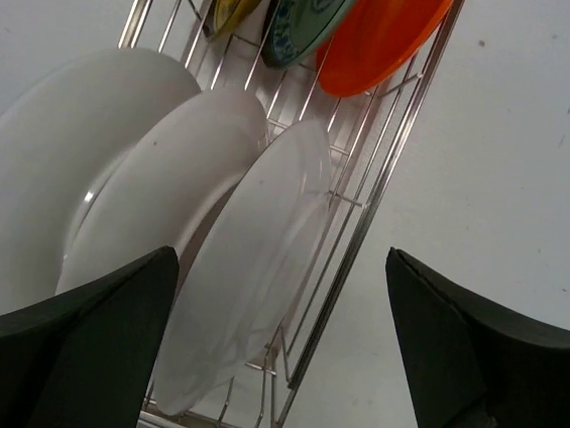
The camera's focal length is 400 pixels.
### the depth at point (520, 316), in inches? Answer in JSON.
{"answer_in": 3.3}

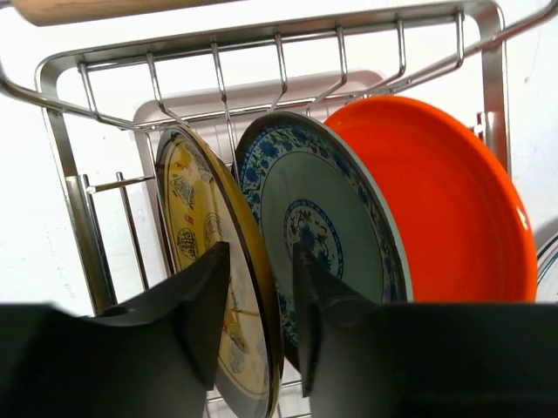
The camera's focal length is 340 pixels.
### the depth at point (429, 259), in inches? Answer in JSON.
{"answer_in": 6.4}

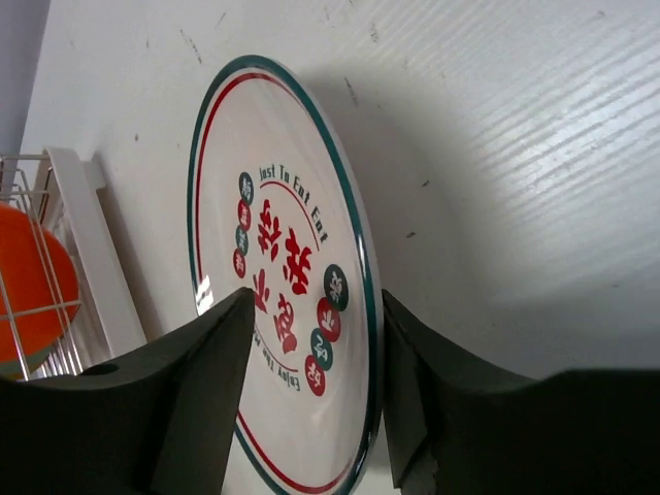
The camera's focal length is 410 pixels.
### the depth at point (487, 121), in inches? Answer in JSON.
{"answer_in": 5.5}

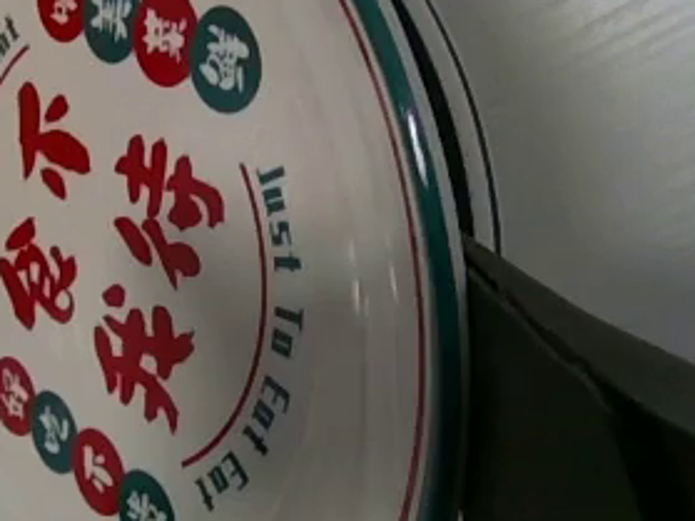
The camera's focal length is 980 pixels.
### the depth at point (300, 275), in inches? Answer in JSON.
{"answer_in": 6.3}

